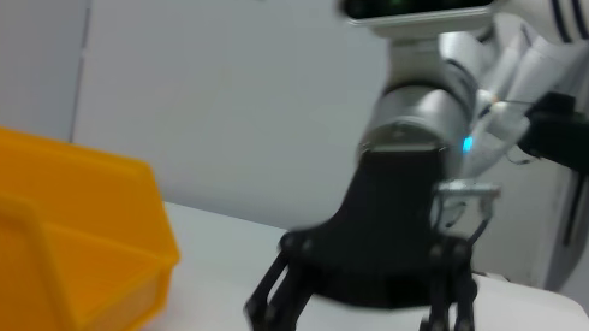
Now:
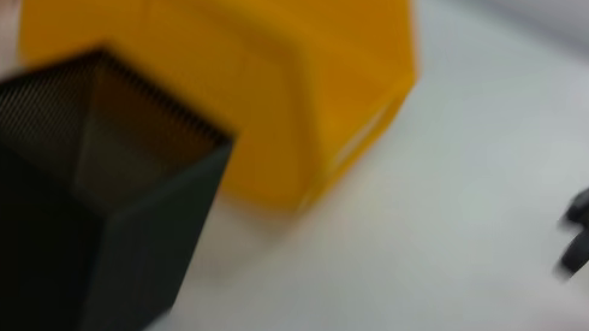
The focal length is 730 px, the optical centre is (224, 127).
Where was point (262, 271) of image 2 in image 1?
out of view
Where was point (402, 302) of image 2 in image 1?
out of view
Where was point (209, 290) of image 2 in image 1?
out of view
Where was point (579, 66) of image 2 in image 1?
hidden
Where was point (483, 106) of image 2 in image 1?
hidden
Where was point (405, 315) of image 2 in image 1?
out of view
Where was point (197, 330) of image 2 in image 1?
out of view
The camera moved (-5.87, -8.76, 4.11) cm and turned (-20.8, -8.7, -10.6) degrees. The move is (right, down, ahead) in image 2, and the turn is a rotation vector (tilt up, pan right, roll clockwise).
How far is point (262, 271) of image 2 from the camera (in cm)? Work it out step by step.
Match in image 1: out of view, so can't triangulate
Estimated depth ≈ 40.3 cm
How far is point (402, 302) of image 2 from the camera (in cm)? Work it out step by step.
Match in image 1: out of view, so can't triangulate
Estimated depth ≈ 41.4 cm
